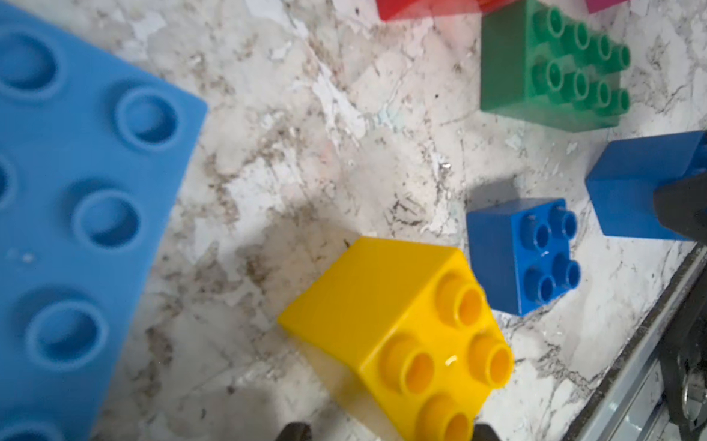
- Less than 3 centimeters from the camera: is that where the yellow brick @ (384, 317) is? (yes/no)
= no
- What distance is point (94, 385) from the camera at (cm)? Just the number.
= 7.1
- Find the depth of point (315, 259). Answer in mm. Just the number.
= 111
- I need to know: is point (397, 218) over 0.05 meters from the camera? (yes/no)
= yes
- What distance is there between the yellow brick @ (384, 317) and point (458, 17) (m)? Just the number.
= 0.106
